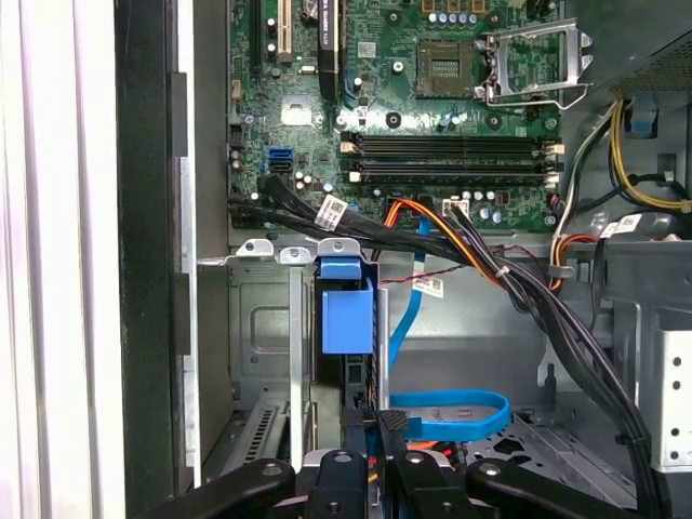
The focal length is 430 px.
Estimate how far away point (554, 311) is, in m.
0.24
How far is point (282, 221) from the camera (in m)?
0.27
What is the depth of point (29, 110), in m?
0.33
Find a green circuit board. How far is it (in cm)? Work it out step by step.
Pixel: (277, 107)
Opposite edges: (228, 115), (558, 115)
Span in pixels = 558 - 228 = 330 px
True span ≈ 24.6 cm
Depth = focal length * true span / span in pixels = 430 * 24.6 / 330 = 32.1 cm
